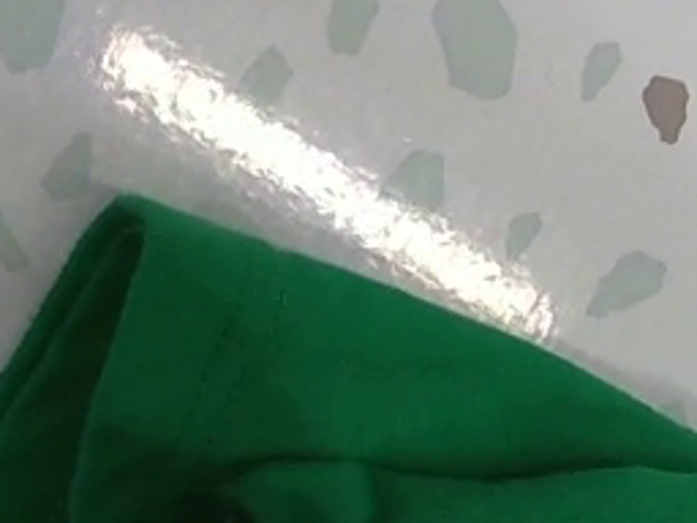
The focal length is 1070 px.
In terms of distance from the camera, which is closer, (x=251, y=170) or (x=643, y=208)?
(x=251, y=170)

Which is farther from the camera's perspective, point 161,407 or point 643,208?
point 643,208

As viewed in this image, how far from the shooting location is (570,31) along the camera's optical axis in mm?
168

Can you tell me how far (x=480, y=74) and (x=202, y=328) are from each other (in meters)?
0.06

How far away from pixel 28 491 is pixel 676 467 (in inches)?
4.14

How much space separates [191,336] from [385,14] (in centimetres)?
5.4

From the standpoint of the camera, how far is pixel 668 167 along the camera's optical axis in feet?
0.58

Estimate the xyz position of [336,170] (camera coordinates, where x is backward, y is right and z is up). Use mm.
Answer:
(-158, -2, 13)

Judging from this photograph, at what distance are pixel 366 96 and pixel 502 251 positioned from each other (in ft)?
0.11

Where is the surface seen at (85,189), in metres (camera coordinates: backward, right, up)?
(-0.146, -0.036, 0.010)

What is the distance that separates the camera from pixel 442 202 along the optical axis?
16.5 cm

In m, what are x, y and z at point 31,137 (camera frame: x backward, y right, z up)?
(-0.143, -0.042, 0.016)

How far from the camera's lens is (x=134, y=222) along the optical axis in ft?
0.48

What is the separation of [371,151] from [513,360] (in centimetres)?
3.9

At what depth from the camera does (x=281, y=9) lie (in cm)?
15.2

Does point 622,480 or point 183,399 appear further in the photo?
point 622,480

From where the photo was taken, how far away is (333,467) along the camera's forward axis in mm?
156

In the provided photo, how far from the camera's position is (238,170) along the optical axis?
15.3 cm

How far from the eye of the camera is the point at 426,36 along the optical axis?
0.524 feet

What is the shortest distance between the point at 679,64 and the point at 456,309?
54mm

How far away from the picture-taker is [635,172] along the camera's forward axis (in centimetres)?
17.6
